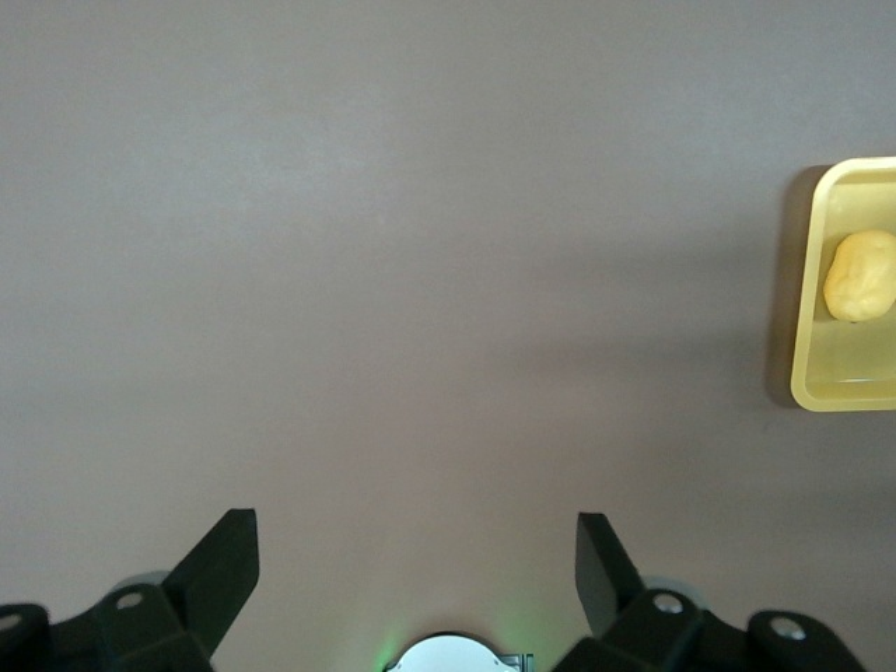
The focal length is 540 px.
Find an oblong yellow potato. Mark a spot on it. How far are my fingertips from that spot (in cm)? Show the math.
Where the fingertips would meet: pixel (418, 547), depth ≈ 16.4 cm
Oblong yellow potato: pixel (860, 286), depth ≈ 53.3 cm
Ahead = object depth - fingertip depth = 53.3 - 16.4 = 36.9 cm
Right of the fingertips ≈ 41.5 cm
Down from the fingertips ≈ -11.7 cm
Distance = √(ahead² + right² + down²) = √(36.9² + 41.5² + (-11.7)²) = 56.8 cm
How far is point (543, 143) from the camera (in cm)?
54.8
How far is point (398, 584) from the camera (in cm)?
66.4
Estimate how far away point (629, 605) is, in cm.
11.1
